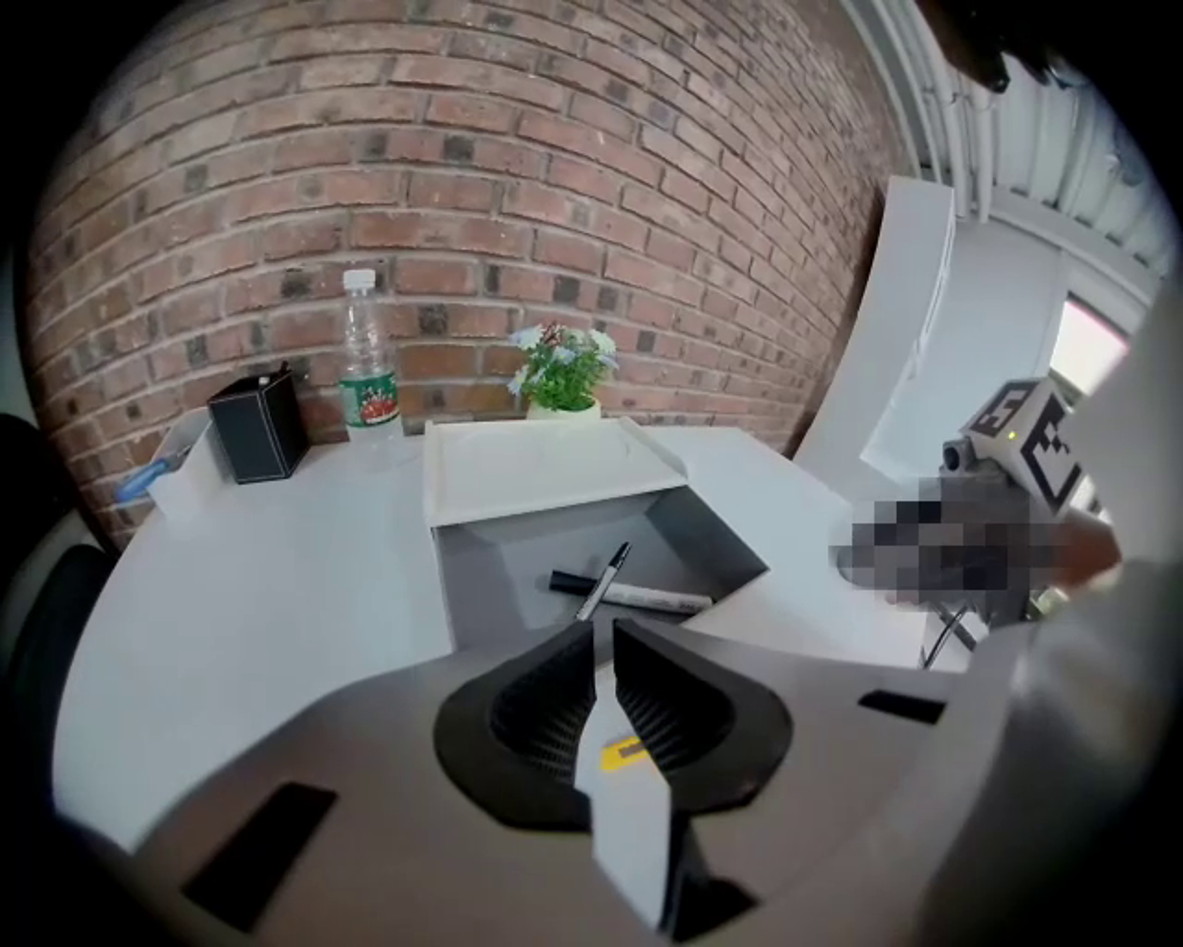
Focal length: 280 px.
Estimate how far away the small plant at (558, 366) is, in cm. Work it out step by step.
Physical span ≈ 11.0 cm
Edges: (524, 365), (609, 369)
Apparent span = √((609 − 524)² + (369 − 365)²) = 85 px
Distance from the camera = focal length × physical span / apparent span = 280 × 11.0 / 85 = 36.2 cm
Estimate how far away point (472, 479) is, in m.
0.209
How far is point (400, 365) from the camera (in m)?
0.332
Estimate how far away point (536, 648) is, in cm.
7.8
